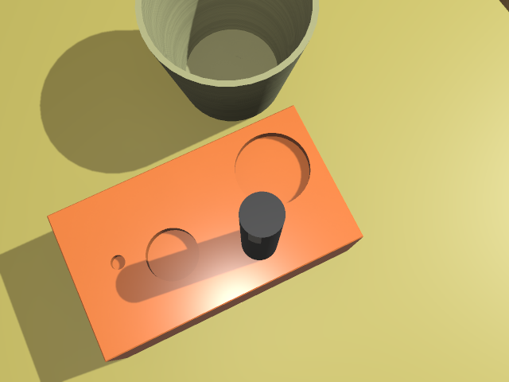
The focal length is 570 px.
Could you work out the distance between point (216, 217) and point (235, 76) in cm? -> 10
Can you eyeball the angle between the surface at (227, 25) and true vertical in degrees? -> 10
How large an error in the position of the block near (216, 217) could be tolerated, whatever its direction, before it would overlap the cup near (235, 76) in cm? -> 1
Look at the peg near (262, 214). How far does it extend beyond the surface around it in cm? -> 6
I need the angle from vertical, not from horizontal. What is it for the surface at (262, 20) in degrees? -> 10
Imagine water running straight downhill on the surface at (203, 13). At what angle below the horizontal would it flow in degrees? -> 80
